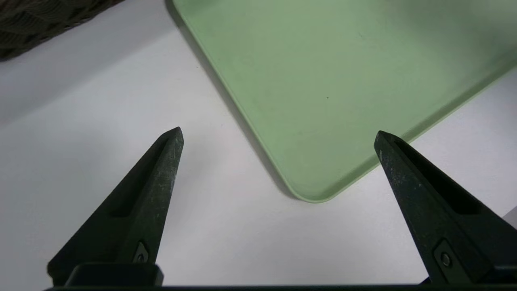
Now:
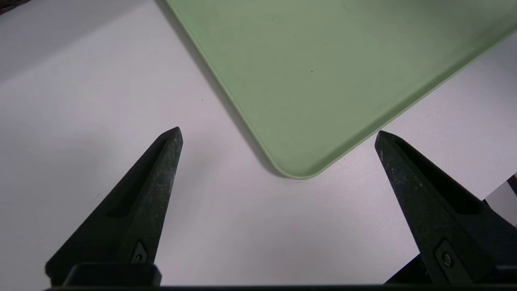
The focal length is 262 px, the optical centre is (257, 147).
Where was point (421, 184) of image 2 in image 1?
on the gripper
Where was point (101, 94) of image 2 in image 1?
[124, 116]
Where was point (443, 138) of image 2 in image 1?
[456, 163]
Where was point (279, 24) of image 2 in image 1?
[297, 48]
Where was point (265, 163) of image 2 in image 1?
[279, 185]
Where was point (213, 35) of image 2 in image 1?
[232, 59]
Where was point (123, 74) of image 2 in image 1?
[145, 97]
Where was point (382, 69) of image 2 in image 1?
[397, 93]
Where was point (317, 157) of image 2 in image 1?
[330, 180]
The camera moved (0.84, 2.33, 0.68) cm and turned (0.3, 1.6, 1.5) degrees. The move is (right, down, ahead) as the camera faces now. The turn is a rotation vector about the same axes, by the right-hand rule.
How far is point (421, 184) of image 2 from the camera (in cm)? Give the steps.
In image 1: it moves with the camera, so can't triangulate
Estimated depth ≈ 8.9 cm
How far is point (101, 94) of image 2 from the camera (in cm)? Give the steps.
In image 1: (124, 116)
Lens distortion: small
With the camera's turn undone = (124, 116) rotated by (-0.3, -1.6, -1.5) degrees = (114, 121)
Disparity in y = 121 − 94 = 27 px
Pixels from centre = 121 − 147 = -26 px
Depth = (focal length × move down − pixels from centre × move ahead) ÷ disparity = (262 × 2.33 − (-26) × 0.68) ÷ 27 = (610.46 − (-17.68)) ÷ 27 = 628.14 ÷ 27 = 23.3 cm
